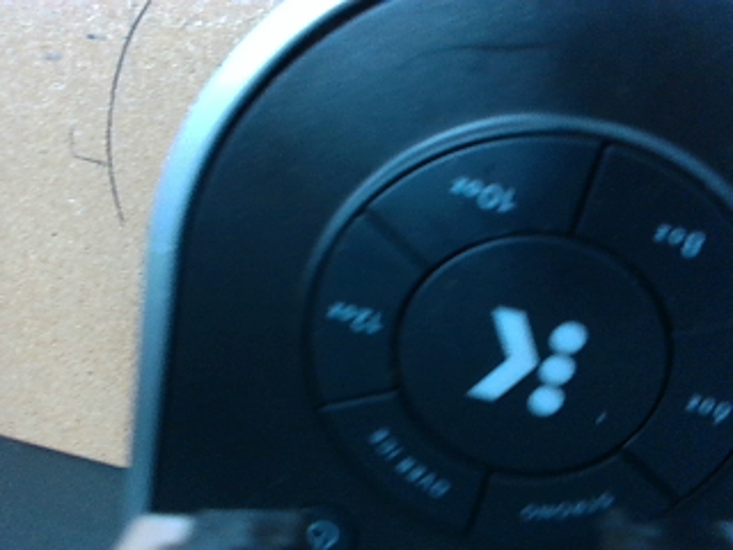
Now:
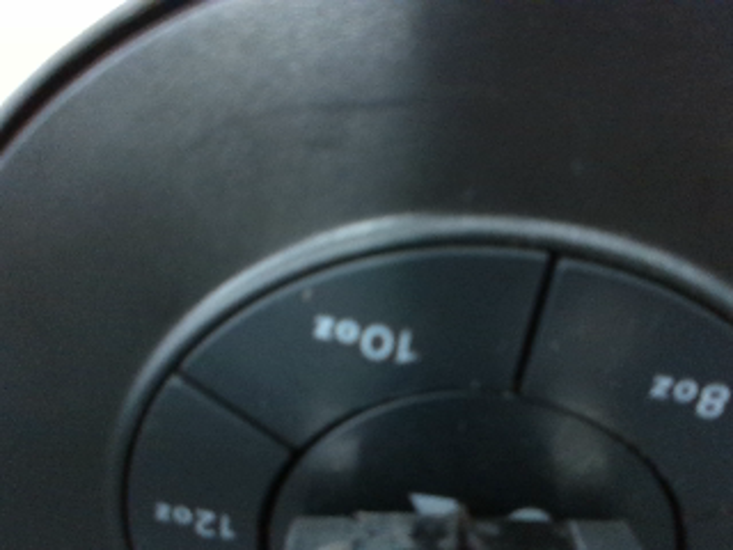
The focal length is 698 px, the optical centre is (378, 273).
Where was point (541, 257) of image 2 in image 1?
[596, 144]
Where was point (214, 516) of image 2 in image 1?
[370, 313]
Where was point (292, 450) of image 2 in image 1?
[426, 269]
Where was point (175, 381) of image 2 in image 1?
[362, 216]
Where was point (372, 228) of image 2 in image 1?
[499, 121]
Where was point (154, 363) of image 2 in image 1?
[351, 206]
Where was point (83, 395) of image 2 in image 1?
[301, 227]
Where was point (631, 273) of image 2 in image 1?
[651, 156]
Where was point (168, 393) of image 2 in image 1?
[356, 224]
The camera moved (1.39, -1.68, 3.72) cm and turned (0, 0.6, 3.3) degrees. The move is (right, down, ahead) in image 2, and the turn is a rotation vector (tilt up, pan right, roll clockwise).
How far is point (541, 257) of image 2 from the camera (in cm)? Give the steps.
In image 1: (596, 144)
Lens distortion: small
Without the rotation = (596, 144) rotated by (0, -0.6, -3.3) degrees = (580, 132)
Disparity in y = 132 - 257 = -125 px
Pixels from centre = 132 - 273 = -141 px
Depth = (focal length × move down - pixels from centre × move ahead) / disparity = (698 × (-1.68) - (-141) × 3.72) / (-125) = (-1172.64 - (-524.52)) / (-125) = -648.12 / (-125) = 5.2 cm
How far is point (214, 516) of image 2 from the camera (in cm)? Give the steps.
In image 1: (370, 313)
Lens distortion: small
Without the rotation = (370, 313) rotated by (0, -0.6, -3.3) degrees = (365, 314)
Disparity in y = 314 - 516 = -202 px
Pixels from centre = 314 - 273 = 41 px
Depth = (focal length × move down - pixels from centre × move ahead) / disparity = (698 × (-1.68) - 41 × 3.72) / (-202) = (-1172.64 - 152.52) / (-202) = -1325.16 / (-202) = 6.6 cm
